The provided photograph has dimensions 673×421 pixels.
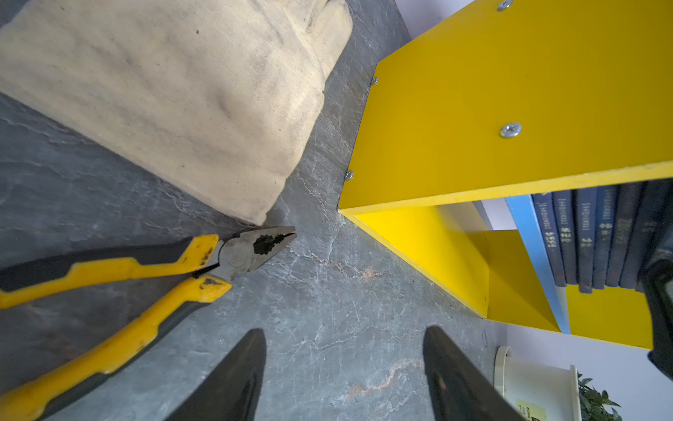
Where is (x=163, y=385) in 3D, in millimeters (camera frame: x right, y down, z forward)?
(-92, 86, 122)

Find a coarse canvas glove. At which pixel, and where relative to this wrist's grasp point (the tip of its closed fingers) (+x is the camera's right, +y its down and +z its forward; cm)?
(164, 91), offset (-9.6, -11.0, 3.5)

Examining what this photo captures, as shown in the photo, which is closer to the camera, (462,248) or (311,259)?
(311,259)

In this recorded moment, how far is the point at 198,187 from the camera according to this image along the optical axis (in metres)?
0.14

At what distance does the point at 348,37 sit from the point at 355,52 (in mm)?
27

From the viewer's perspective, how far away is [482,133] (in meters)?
0.16

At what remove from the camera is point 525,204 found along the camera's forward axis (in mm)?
143

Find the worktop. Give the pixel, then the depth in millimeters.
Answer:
[328, 291], 208 millimeters

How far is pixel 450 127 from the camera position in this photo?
177mm

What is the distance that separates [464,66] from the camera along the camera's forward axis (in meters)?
0.20

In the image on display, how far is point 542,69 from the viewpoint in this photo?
14.9cm

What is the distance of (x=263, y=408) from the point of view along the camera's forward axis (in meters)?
0.16

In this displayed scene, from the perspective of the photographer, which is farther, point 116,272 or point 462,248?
point 462,248

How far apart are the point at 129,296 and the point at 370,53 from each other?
318 millimetres

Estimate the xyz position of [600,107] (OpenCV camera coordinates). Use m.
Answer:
(0.131, -0.047, 0.119)

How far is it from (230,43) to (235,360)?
0.17 metres

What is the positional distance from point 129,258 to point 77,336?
0.122ft

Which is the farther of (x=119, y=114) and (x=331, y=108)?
(x=331, y=108)

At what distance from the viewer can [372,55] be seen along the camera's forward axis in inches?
11.78
